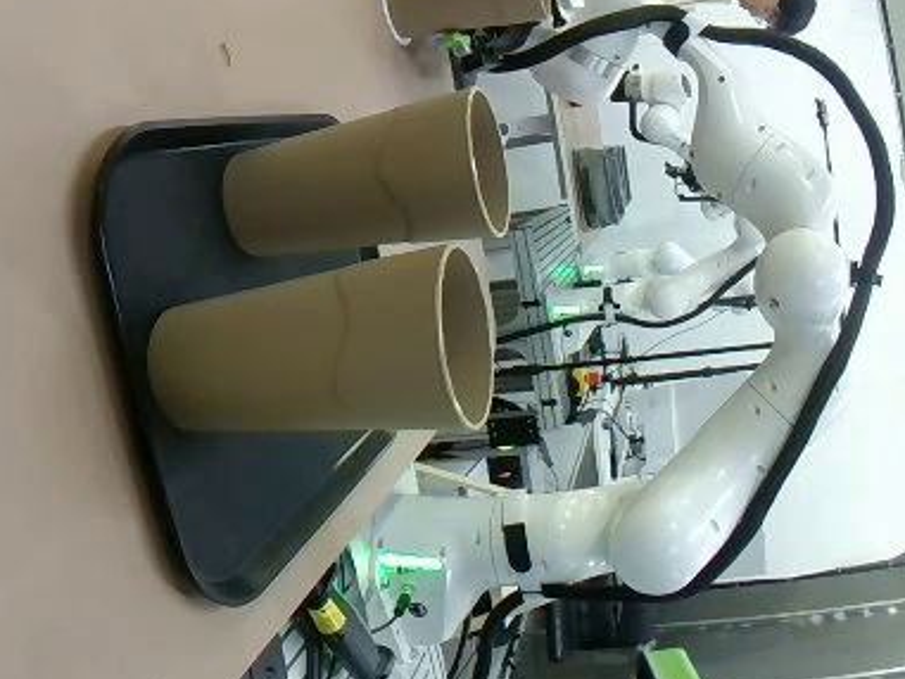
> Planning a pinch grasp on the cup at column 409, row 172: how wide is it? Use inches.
2.8 in
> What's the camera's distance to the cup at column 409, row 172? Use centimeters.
45.3 cm
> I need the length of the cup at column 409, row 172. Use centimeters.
16.8 cm
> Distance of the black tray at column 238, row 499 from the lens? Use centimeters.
48.8 cm
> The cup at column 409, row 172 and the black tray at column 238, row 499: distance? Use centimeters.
20.9 cm
